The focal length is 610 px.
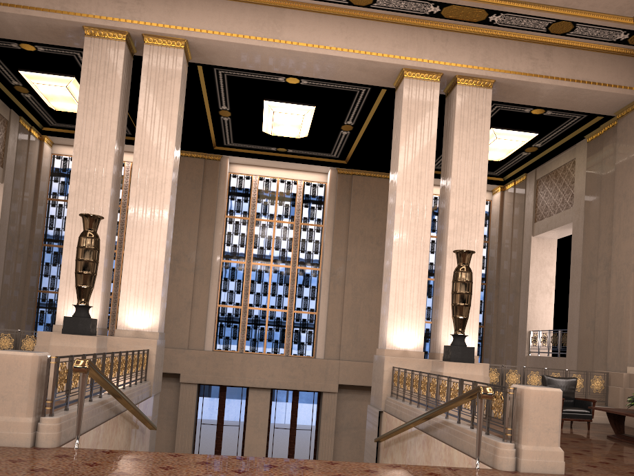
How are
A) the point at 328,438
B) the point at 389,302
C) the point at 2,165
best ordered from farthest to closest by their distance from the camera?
1. the point at 328,438
2. the point at 2,165
3. the point at 389,302

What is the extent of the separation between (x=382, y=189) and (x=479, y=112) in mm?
6712

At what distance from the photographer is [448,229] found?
37.4ft

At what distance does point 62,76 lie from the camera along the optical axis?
13724mm

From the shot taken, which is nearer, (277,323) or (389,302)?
(389,302)

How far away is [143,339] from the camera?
401 inches

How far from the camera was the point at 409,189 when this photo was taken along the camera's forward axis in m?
11.4

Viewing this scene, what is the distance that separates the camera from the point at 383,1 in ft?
37.1

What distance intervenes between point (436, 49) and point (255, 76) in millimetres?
3740

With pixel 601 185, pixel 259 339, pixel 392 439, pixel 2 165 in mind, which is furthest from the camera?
pixel 259 339

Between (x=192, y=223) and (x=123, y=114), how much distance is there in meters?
6.40

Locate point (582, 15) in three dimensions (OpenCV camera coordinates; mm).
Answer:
(4724, -3932, 11241)

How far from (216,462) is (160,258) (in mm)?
6230

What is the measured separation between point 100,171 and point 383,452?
692 centimetres

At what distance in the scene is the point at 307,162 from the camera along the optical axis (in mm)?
18118

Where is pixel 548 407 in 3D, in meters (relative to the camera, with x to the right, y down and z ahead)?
(2.23, 1.62, 5.65)

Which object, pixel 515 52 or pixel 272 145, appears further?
pixel 272 145

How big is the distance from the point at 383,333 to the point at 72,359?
6562mm

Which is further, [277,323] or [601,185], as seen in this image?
[277,323]

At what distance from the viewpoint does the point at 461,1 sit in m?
11.1

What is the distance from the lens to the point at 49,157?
59.2 feet

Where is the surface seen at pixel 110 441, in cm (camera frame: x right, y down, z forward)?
(-249, 245, 713)

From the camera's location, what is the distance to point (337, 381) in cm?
1696
